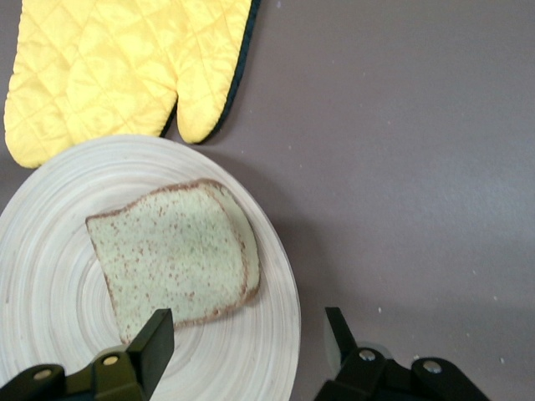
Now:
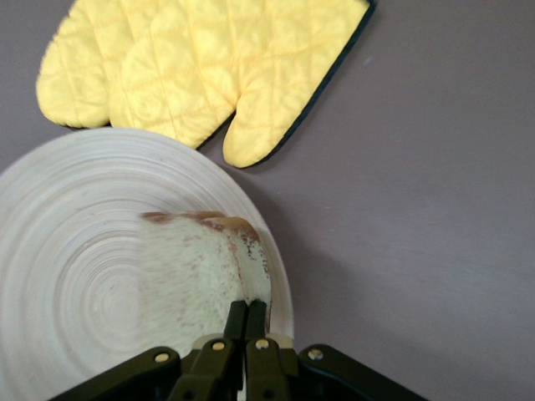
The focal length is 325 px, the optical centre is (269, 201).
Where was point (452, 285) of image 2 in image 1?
[430, 172]
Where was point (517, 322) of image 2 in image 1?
[505, 183]
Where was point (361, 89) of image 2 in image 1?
[282, 31]
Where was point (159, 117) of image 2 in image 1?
[114, 125]
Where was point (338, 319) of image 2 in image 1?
[337, 245]
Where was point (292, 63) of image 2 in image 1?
[212, 32]
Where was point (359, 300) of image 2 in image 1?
[350, 219]
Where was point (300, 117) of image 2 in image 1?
[236, 76]
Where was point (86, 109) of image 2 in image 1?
[53, 145]
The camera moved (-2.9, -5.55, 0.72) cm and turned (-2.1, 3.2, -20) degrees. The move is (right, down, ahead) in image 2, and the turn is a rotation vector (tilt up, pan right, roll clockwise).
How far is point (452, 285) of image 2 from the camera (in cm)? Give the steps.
Match in image 1: (430, 172)
Lens distortion: small
Without the rotation = (430, 172) rotated by (2.1, -3.2, 20) degrees = (411, 214)
Parallax in y = 214 - 285 = -71 px
Pixels from centre = 214 - 201 = 13 px
Depth = (focal length * move down - pixels from centre * move ahead) / parallax = (325 * (-5.55) - 13 * 0.72) / (-71) = (-1803.75 - 9.36) / (-71) = -1813.11 / (-71) = 25.5 cm
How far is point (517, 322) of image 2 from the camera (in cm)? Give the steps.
Match in image 1: (505, 183)
Lens distortion: small
Without the rotation = (505, 183) rotated by (2.1, -3.2, 20) degrees = (473, 248)
Parallax in y = 248 - 322 = -74 px
Pixels from centre = 248 - 201 = 47 px
Depth = (focal length * move down - pixels from centre * move ahead) / parallax = (325 * (-5.55) - 47 * 0.72) / (-74) = (-1803.75 - 33.84) / (-74) = -1837.59 / (-74) = 24.8 cm
